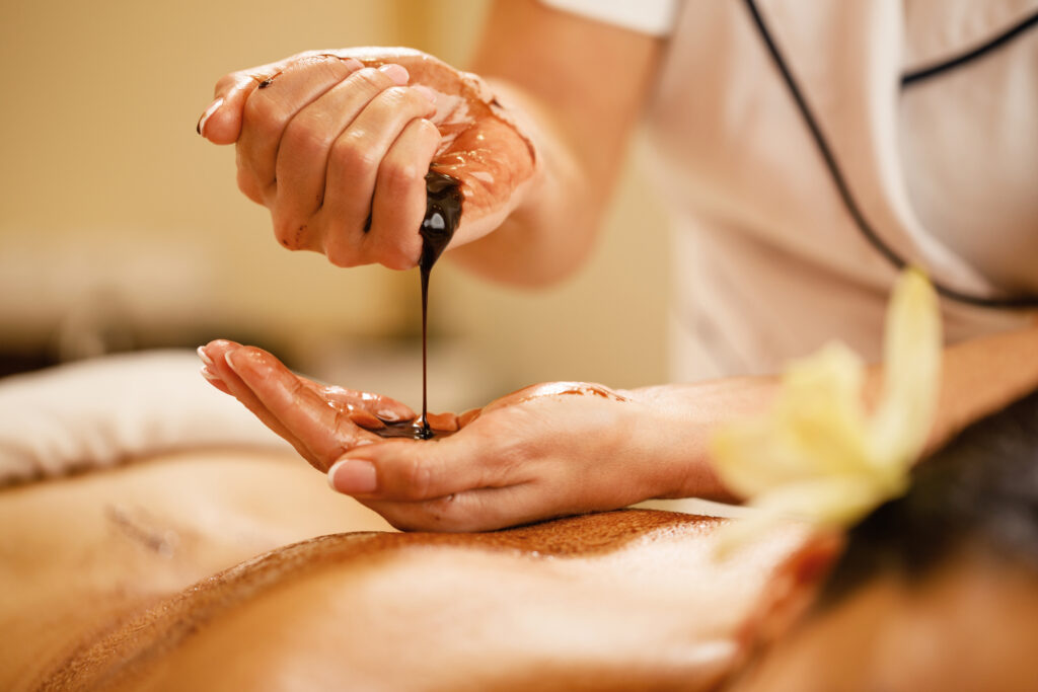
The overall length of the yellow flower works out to 4 inches.
